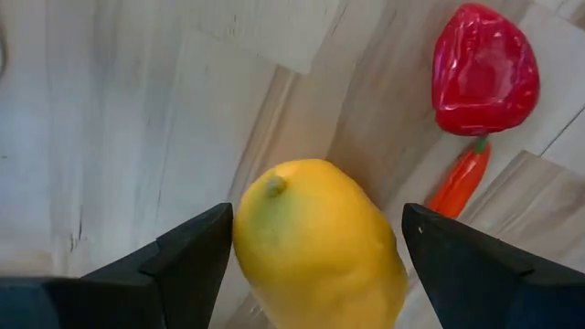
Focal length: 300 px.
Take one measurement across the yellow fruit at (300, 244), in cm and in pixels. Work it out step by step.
True span ≈ 5.7 cm
Edges: (233, 244), (396, 244)
Span in pixels = 396 − 233 = 163 px
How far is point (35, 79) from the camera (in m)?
0.112
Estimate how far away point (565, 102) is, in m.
0.107
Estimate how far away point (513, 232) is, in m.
0.140
